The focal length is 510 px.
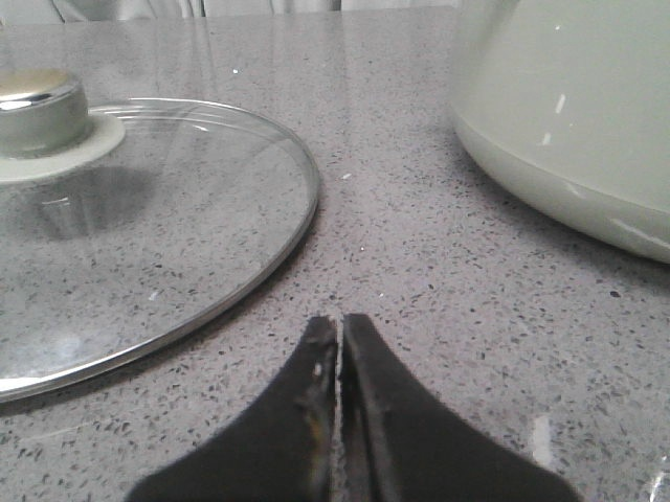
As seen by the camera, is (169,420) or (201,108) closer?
(169,420)

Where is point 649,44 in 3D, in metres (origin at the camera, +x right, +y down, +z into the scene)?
(0.092, -0.054, 0.152)

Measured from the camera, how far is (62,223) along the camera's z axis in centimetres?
24.7

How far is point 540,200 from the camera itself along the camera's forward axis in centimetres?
20.6

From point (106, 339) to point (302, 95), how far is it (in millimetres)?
245

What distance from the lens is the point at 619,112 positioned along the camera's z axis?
16.6cm

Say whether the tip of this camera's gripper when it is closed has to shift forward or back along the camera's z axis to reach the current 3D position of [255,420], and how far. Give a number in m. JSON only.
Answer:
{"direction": "back", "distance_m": 0.046}

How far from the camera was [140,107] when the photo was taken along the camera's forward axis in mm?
368

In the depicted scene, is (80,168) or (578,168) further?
(80,168)

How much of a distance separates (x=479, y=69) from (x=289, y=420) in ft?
0.602

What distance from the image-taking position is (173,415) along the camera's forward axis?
15.8cm

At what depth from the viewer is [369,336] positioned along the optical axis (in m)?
0.100

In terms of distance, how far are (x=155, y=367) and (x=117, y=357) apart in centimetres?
1.3

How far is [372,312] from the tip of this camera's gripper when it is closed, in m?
0.076

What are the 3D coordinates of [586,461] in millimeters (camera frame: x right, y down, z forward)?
(68, 63, 141)

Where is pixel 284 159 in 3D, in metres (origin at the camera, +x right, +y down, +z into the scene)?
(-0.029, -0.040, 0.294)

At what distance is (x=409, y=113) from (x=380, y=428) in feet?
0.979

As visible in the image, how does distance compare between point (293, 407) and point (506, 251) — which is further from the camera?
point (506, 251)

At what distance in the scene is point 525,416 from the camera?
15.3 cm

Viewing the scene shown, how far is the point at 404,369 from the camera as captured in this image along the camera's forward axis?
0.288ft

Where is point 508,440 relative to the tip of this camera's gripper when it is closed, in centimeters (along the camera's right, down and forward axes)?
(4.9, 2.7, 3.1)

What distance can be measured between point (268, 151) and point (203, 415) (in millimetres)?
179

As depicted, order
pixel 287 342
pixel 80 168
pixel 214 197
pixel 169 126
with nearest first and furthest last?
1. pixel 287 342
2. pixel 80 168
3. pixel 214 197
4. pixel 169 126

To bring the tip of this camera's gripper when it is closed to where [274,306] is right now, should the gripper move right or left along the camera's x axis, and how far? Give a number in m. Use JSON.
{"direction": "left", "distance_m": 0.023}

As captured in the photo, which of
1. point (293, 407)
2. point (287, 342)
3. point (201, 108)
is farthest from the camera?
point (201, 108)

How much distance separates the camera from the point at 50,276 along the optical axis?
214mm

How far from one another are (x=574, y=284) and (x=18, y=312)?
0.695 ft
